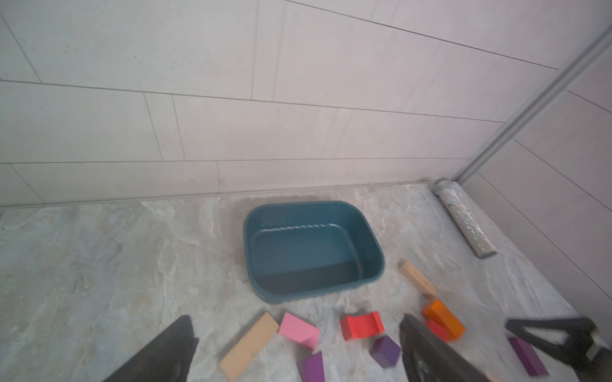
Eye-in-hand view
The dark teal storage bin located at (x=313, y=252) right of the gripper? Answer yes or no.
Yes.
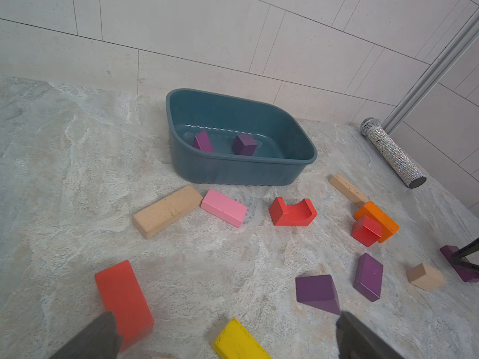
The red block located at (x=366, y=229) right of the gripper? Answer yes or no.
Yes.
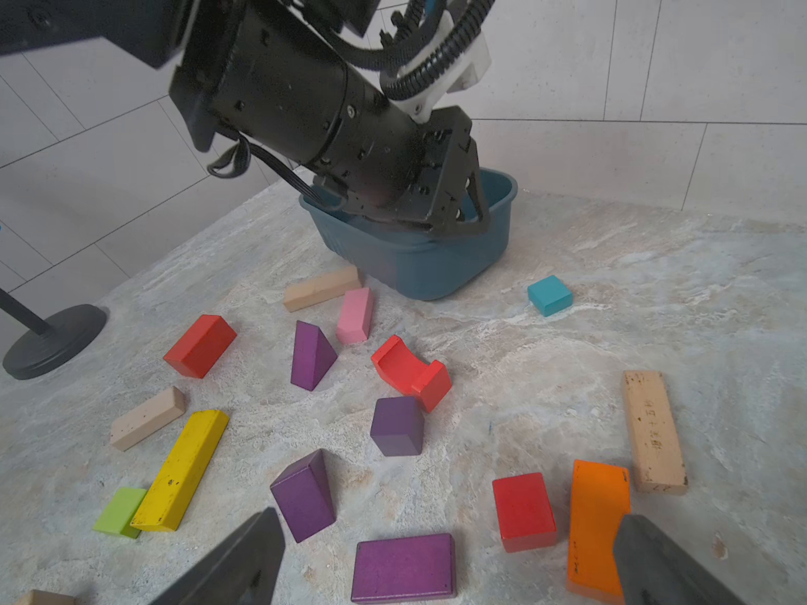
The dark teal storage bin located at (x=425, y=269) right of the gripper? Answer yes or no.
No.
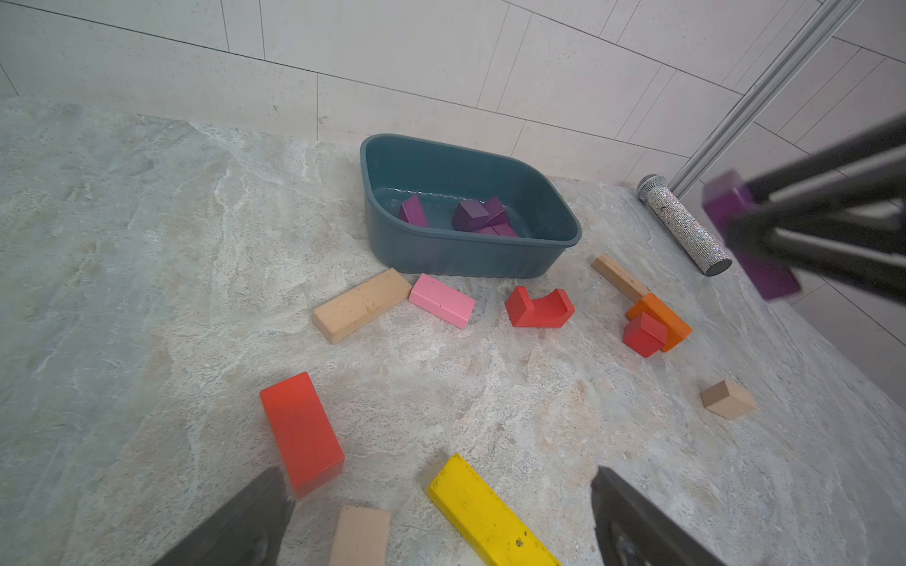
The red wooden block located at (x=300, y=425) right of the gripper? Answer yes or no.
No.
